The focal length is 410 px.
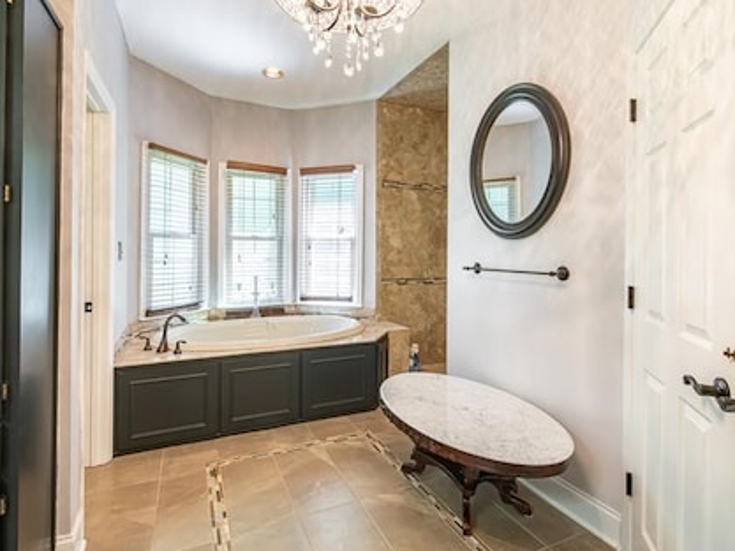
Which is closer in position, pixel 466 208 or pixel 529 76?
pixel 529 76

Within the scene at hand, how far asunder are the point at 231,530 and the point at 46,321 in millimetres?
1226

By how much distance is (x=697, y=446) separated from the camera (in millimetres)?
1197

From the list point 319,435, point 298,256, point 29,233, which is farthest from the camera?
point 298,256

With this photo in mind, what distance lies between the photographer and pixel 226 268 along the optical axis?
4.10 meters

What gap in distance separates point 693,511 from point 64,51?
262 cm

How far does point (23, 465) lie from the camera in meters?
1.25

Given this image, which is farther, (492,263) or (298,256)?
(298,256)

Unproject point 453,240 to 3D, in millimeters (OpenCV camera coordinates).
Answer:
(622, -267, 2956)

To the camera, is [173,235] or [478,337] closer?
[478,337]

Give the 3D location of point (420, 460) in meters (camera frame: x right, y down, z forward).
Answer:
(0.30, 1.03, 2.39)

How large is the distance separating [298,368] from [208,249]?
1.64m

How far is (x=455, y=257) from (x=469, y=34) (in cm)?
152

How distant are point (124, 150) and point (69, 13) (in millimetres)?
1406

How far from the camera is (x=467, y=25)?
8.60 feet

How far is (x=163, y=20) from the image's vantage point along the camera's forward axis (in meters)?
2.57

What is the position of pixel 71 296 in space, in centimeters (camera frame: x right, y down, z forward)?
(-118, 8, 164)

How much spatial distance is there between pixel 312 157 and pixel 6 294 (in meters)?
3.49

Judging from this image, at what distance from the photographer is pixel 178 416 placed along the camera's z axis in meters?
2.78

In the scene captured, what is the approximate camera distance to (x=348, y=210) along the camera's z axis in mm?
4273

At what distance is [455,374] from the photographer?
2955mm

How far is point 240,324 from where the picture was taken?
3893mm

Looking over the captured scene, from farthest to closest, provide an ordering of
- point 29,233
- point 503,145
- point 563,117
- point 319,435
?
point 319,435 > point 503,145 > point 563,117 > point 29,233
